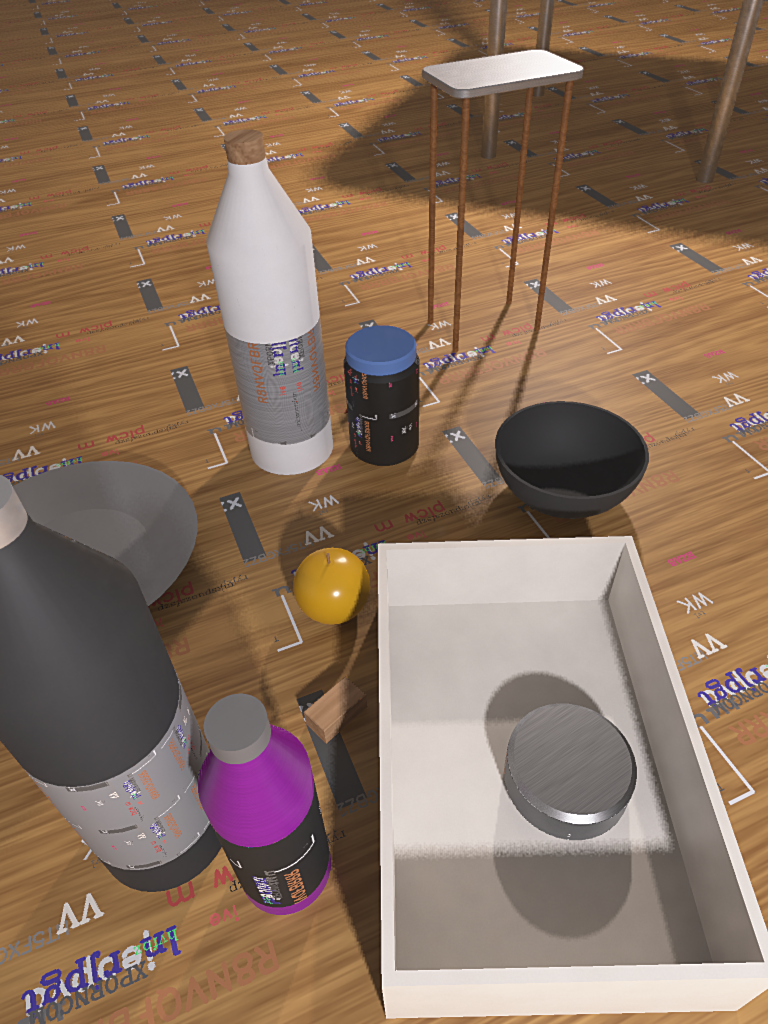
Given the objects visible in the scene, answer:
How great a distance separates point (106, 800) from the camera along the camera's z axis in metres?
0.377

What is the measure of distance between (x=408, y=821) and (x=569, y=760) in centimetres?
11.6

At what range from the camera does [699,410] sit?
2.639 feet

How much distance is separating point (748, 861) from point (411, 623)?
0.286 m

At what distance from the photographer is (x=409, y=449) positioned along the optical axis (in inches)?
29.36

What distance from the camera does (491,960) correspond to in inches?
17.19

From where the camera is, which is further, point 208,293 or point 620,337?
point 208,293

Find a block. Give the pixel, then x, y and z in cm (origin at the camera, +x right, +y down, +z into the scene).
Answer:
[335, 709], at (-3.6, 14.5, 53.9)

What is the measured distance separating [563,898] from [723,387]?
60.1 centimetres

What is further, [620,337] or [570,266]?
[570,266]

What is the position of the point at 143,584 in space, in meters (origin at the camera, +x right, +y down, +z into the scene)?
(-0.211, 0.064, 0.642)

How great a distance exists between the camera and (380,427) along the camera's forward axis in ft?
2.336

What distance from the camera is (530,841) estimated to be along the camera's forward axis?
0.484 m

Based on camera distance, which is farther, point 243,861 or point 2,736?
point 243,861

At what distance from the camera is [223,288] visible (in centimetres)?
61.7

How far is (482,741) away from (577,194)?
1008 millimetres

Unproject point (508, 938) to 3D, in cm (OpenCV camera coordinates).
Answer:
(7.6, 25.9, 44.4)

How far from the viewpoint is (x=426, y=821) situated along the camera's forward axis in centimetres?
49.6
